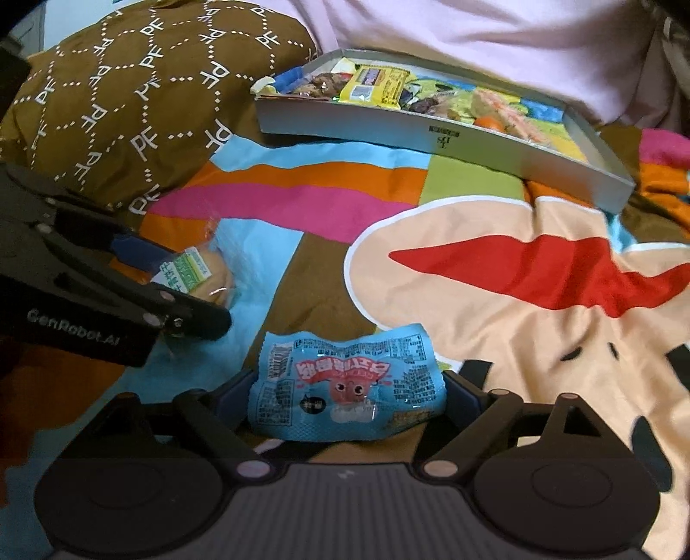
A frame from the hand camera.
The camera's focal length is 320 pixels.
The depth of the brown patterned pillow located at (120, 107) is 8.5 in.
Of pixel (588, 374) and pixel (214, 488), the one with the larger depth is pixel (588, 374).
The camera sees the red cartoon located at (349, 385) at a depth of 5.0 in.
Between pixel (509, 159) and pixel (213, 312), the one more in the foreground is pixel (213, 312).
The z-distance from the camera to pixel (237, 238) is 7.6 in.
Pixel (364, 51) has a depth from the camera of 14.1 in.
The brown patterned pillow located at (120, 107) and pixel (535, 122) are 18.9 in apart.
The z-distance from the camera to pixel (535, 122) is 12.3 in.
